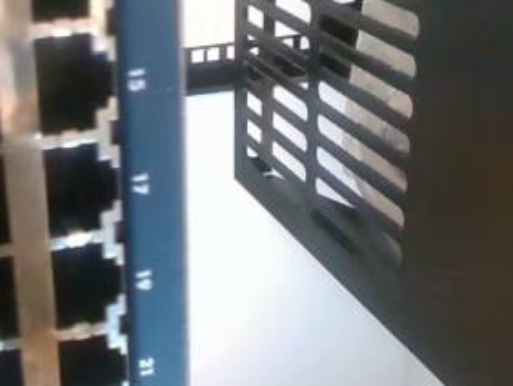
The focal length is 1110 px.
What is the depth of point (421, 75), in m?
0.401
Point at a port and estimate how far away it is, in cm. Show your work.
Location: (79, 181)
Edges: (78, 147), (86, 230)
Size in the image = √((86 − 78)² + (230 − 147)²) = 83 px
True size ≈ 1.2 cm
Distance = focal length × true size ÷ size in the image = 1110 × 1.2 ÷ 83 = 16.0 cm
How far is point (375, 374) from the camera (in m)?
4.937
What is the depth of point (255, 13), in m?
0.581
